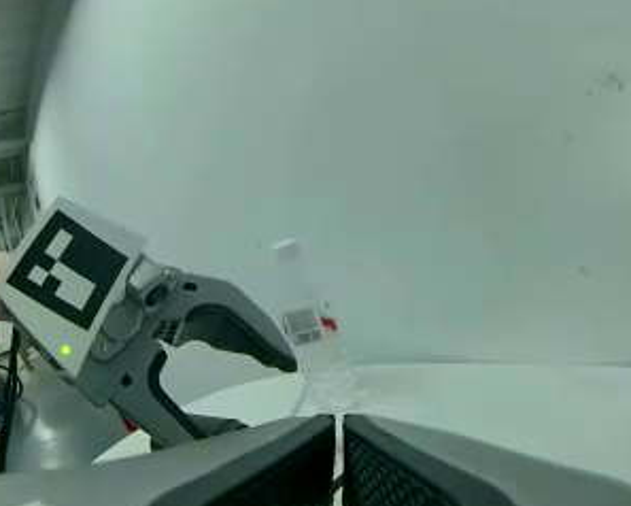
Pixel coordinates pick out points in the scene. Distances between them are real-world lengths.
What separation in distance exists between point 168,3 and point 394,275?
0.739m

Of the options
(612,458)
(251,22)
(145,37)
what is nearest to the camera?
(612,458)

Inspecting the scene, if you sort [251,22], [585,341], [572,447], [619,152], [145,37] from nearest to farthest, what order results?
[572,447], [619,152], [585,341], [251,22], [145,37]

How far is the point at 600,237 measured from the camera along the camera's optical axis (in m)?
0.260

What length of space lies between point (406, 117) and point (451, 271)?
19.6 centimetres

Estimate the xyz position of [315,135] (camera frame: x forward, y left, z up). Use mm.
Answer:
(449, 2, 170)

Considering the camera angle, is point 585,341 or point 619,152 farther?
point 585,341

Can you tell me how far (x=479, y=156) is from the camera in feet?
1.053

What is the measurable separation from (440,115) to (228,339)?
1.054 ft

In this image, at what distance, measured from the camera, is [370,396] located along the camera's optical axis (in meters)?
0.397

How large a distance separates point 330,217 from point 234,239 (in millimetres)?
246

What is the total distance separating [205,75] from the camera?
1.848 ft

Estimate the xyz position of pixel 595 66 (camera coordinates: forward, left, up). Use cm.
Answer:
(21.9, -26.5, 18.4)

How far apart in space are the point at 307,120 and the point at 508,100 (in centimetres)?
27.2

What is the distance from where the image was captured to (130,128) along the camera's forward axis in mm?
823

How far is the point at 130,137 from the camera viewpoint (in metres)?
0.836

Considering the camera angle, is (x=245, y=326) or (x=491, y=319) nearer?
(x=245, y=326)

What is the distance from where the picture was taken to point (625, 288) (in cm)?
25.1

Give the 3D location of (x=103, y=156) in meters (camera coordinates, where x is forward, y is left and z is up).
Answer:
(1.026, 0.758, 0.343)

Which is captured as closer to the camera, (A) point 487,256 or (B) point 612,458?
(B) point 612,458

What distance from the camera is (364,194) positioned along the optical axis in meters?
0.427

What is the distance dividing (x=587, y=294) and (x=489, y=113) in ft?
0.743

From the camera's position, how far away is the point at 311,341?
0.367 meters
